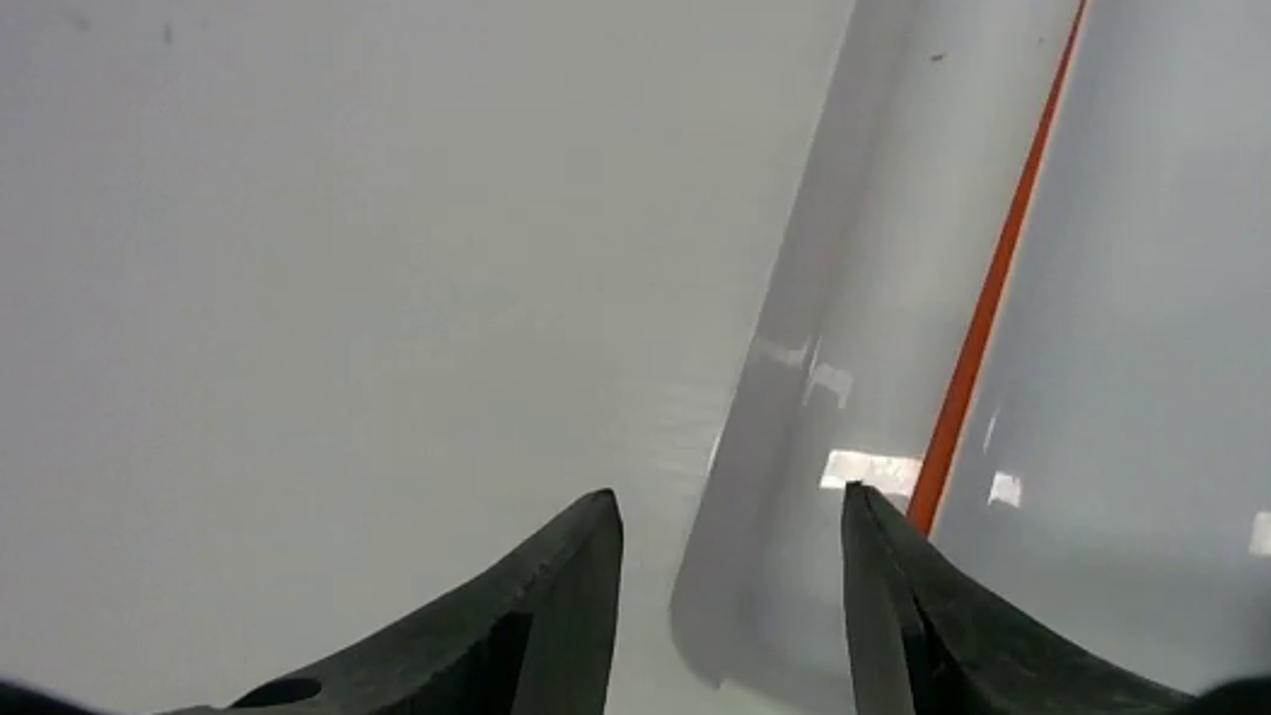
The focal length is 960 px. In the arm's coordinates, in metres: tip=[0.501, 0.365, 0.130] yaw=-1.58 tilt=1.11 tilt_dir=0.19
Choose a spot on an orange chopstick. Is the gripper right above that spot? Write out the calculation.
Orange chopstick: at (960, 392)
Where the gripper would land: (887, 533)
Gap right in the picture ≈ 0.021 m
Gap up in the picture ≈ 0.033 m
Picture right, in the arm's axes = (cos(yaw), sin(yaw)) = (cos(-1.58), sin(-1.58)) = (-0.009, -1.000)
Picture up, in the arm's axes = (-sin(yaw), cos(yaw)) = (1.000, -0.009)
Move = gap right × picture right + gap up × picture up = 0.021 × (-0.009, -1.000) + 0.033 × (1.000, -0.009) = (0.033, -0.021) m
New position = tip + move = (0.501, 0.365) + (0.033, -0.021) = (0.534, 0.344) m
Length of the move = √(0.033² + (-0.021)²) = 0.039 m
Lined up (within 0.02 m)? 0.039 ≥ 0.02, so no
